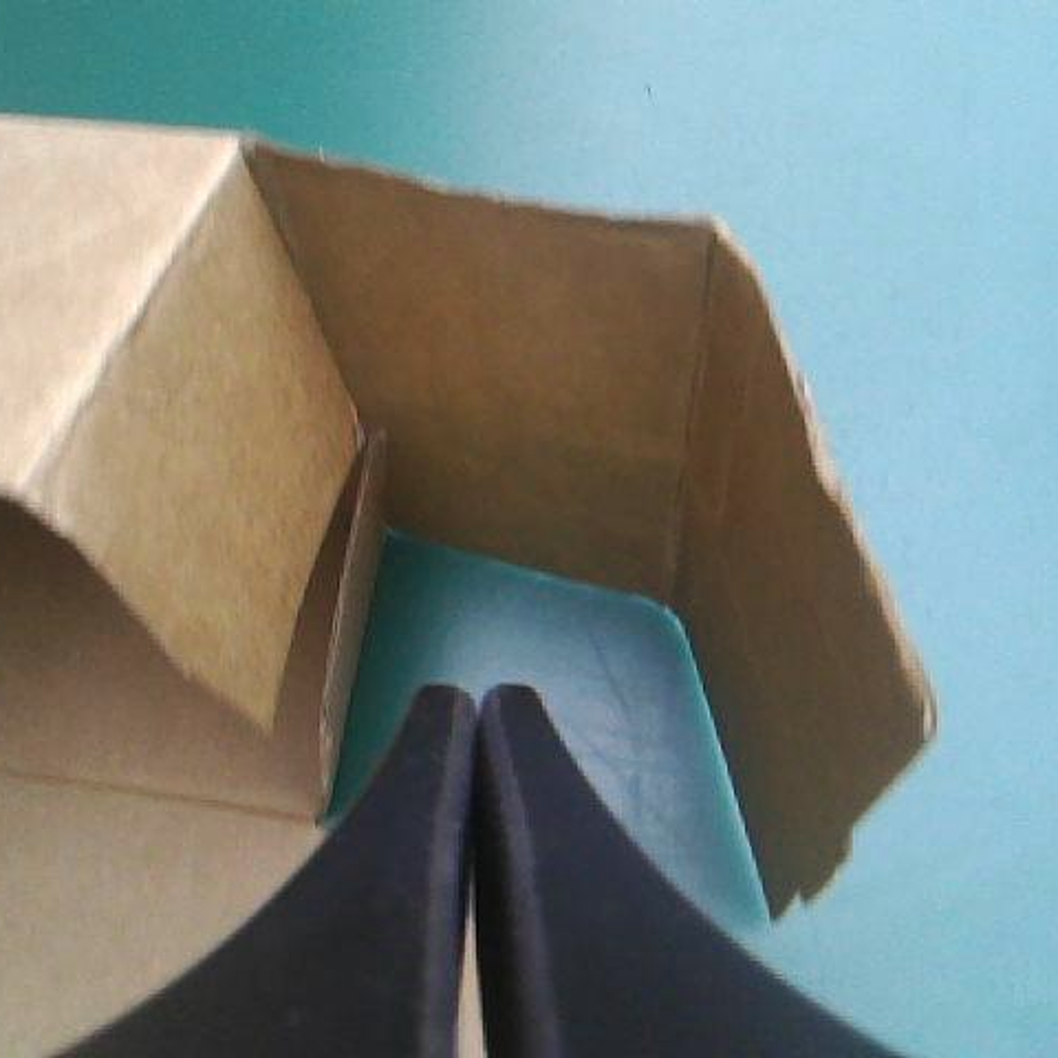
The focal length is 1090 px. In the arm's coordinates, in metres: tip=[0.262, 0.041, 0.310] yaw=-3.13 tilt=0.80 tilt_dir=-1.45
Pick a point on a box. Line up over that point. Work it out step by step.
Box: pixel (100, 787)
Where the gripper would land: (544, 903)
Gap right in the image: about -0.146 m
Gap up in the image: about 0.035 m
Image right, in the arm's axes = (cos(yaw), sin(yaw)) = (cos(-3.13), sin(-3.13)) = (-1.000, -0.012)
Image up, in the arm's axes = (-sin(yaw), cos(yaw)) = (0.012, -1.000)
Move = gap right * image right + gap up * image up = -0.146 * (-1.000, -0.012) + 0.035 * (0.012, -1.000) = (0.146, -0.033) m
New position = tip + move = (0.262, 0.041) + (0.146, -0.033) = (0.408, 0.008) m
Distance to move = sqrt(0.146^2 + (-0.033)^2) = 0.150 m
Lined up before moving (within 0.02 m)? 0.150 >= 0.02, so no
